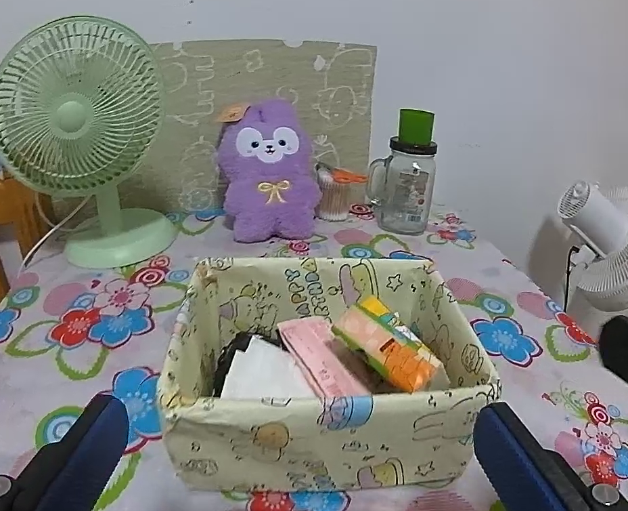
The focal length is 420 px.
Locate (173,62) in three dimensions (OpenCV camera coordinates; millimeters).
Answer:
(-214, -303, 572)

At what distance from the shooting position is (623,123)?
785 mm

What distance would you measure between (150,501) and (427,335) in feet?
0.792

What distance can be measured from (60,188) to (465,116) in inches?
26.53

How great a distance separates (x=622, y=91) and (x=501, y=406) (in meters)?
1.050

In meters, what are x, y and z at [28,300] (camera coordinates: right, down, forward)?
(-0.351, 0.051, 0.423)

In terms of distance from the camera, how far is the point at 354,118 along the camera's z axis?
67.7cm

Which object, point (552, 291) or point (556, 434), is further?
point (552, 291)

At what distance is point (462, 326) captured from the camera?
0.876 ft

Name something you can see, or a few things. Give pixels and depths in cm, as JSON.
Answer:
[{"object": "green desk fan", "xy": [78, 146], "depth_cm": 39.1}, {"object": "green lid", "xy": [416, 127], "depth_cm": 56.6}, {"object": "pink pack", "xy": [321, 369], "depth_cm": 26.0}, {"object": "white pack", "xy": [260, 376], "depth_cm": 24.8}, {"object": "purple plush toy", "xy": [271, 180], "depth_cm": 56.5}, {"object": "pale yellow fabric box", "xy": [328, 437], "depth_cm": 20.8}]

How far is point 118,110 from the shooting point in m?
0.399

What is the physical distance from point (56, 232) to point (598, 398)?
77.4cm

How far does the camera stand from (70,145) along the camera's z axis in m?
0.386

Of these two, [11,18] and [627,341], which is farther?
[11,18]

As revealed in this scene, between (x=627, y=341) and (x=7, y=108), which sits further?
(x=7, y=108)

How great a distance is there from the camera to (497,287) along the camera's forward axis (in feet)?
1.646

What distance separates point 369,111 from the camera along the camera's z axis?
677 millimetres

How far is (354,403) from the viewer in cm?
20.2
